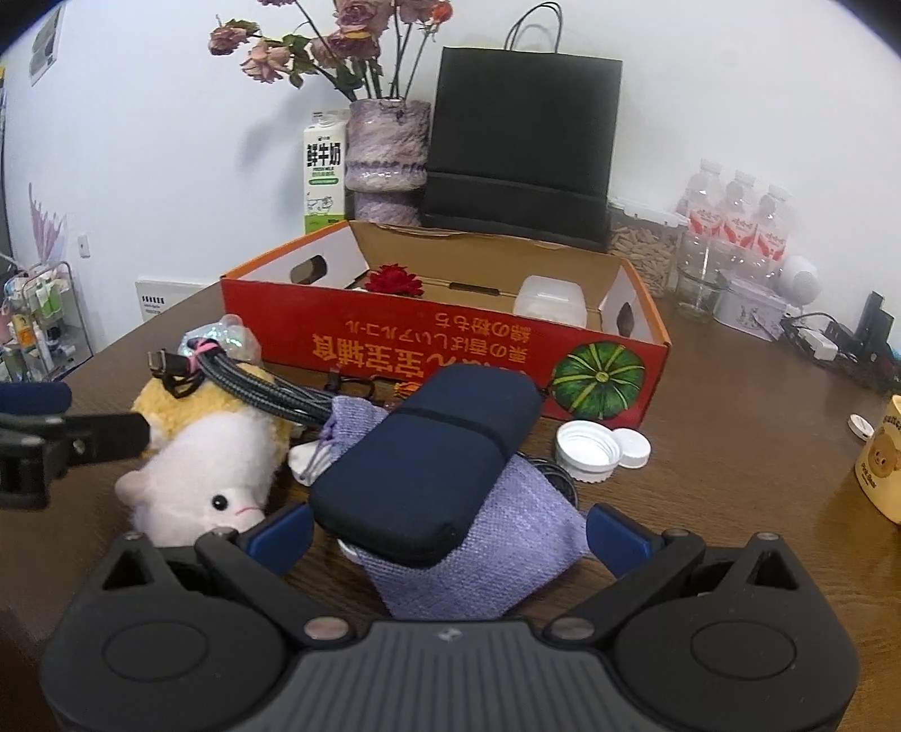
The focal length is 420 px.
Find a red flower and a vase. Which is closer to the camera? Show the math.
Red flower: at (392, 278), depth ≈ 41.4 cm
Vase: at (386, 130), depth ≈ 50.7 cm
Compare the depths: 41.4 < 50.7
Closer to the camera: red flower
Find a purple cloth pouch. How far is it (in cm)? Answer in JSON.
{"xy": [527, 535], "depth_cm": 18.3}
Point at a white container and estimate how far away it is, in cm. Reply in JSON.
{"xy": [558, 300], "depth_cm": 35.7}
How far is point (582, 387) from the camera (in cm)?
26.4
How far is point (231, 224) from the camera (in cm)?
81.4
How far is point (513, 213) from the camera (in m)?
0.54
